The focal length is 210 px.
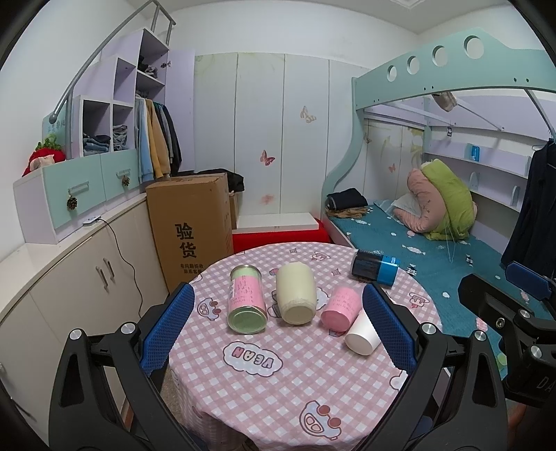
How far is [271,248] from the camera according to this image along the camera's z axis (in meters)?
0.642

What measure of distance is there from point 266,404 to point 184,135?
1790mm

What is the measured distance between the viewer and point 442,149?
5.055 ft

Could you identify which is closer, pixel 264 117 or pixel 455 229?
pixel 455 229

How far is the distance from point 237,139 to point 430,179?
1589mm

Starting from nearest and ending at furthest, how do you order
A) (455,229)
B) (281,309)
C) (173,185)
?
(281,309) < (173,185) < (455,229)

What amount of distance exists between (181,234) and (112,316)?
616mm

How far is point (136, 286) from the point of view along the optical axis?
35.11 inches

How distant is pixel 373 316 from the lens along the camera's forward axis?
0.094m

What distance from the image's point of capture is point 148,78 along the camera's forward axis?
106.1 centimetres

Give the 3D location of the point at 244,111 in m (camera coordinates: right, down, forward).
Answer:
(-0.281, -0.926, 1.576)

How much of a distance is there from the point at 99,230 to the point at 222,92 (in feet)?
4.675

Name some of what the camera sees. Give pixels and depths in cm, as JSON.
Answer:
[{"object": "green-and-pink can", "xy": [245, 304], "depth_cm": 32.2}, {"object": "pink checked cloth", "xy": [278, 381], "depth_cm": 24.6}, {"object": "pink cup", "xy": [342, 307], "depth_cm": 32.4}, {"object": "cream cup", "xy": [295, 292], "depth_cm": 35.1}, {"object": "cardboard box", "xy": [189, 226], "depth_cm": 112.1}, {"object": "white paper cup", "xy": [363, 334], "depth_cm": 26.7}]

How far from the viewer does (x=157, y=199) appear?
104.4 centimetres

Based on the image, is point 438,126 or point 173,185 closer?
point 173,185

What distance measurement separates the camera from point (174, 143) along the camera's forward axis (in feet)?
4.633

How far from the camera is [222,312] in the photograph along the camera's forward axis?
386mm

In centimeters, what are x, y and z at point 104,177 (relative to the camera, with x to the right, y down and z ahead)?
(-85.1, -22.3, 77.1)
